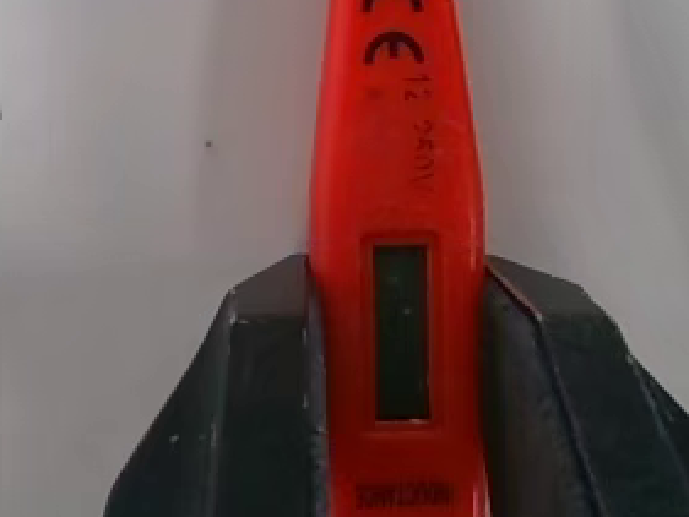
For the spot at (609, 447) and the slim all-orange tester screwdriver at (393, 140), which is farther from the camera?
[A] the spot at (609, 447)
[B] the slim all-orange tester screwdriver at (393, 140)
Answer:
[B]
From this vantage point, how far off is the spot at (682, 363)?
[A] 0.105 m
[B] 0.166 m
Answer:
[A]
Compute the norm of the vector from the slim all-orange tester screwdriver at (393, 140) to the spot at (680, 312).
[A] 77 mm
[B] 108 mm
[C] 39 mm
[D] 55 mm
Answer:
[C]
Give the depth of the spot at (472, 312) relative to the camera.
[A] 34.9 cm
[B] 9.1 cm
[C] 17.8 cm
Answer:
[B]
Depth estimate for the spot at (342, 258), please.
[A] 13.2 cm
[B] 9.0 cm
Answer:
[B]
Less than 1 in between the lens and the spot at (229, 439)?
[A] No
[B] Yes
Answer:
[A]
